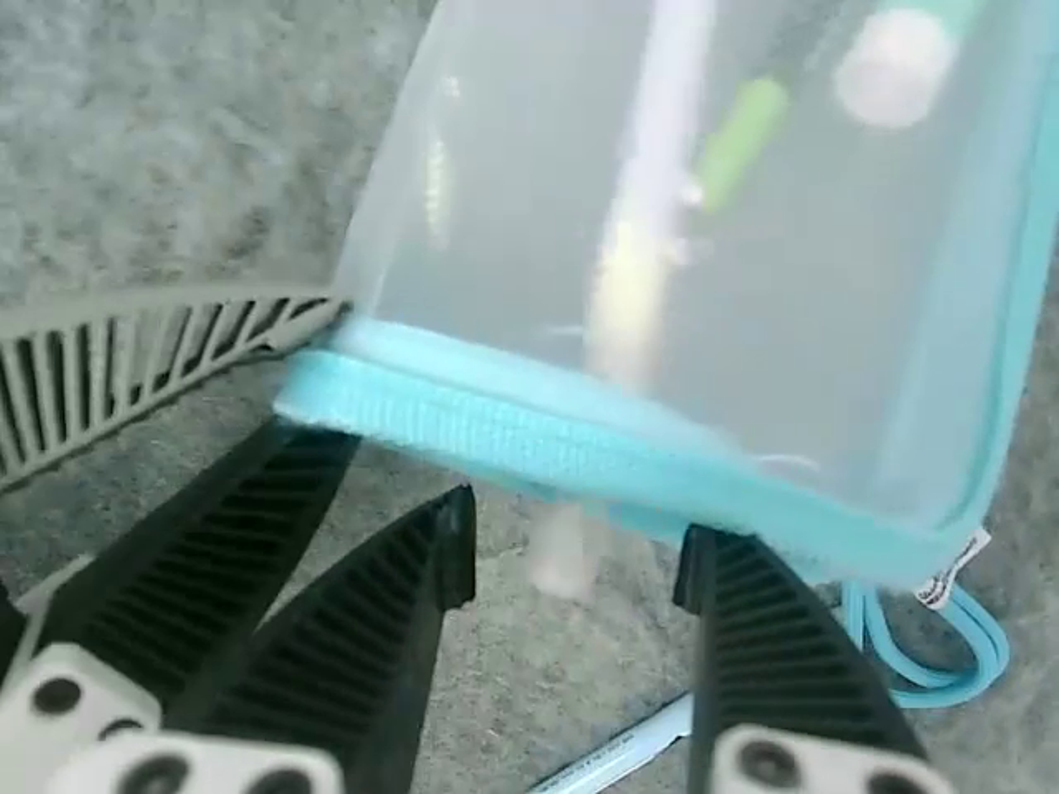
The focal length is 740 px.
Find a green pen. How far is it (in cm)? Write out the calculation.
Position in the image: (740, 141)
Opposite edges: (745, 84), (786, 110)
Size in pixels = sqrt((786 - 745)^2 + (110 - 84)^2) = 49 px
Real size: about 1.2 cm
Distance = focal length * real size / size in pixels = 740 * 1.2 / 49 = 18.1 cm
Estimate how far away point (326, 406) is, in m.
0.121
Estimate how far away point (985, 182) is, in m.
0.188
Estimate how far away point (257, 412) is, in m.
0.213
